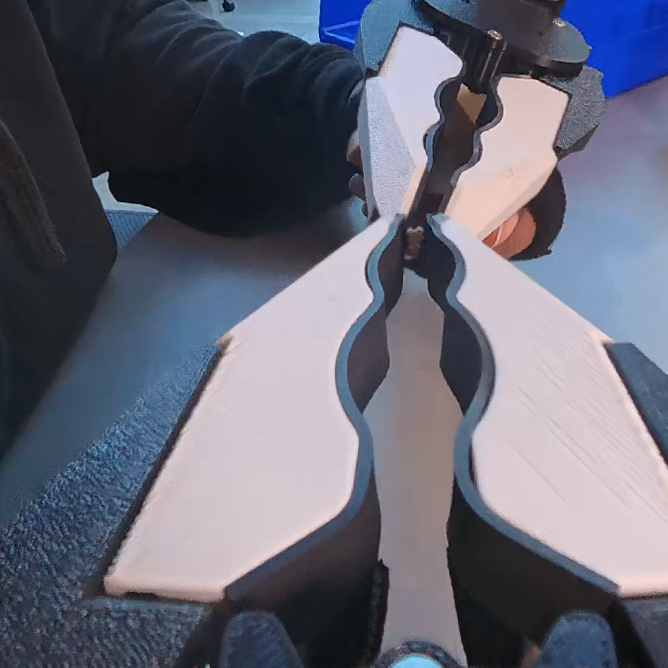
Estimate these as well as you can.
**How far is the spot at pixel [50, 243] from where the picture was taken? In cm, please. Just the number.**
28.4

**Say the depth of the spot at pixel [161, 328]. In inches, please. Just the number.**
12.6

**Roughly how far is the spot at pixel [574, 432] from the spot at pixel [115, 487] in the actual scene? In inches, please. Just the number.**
2.2

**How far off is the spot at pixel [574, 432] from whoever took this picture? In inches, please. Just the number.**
3.1

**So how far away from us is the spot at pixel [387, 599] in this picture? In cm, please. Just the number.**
20.1

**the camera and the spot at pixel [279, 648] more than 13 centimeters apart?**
Nope

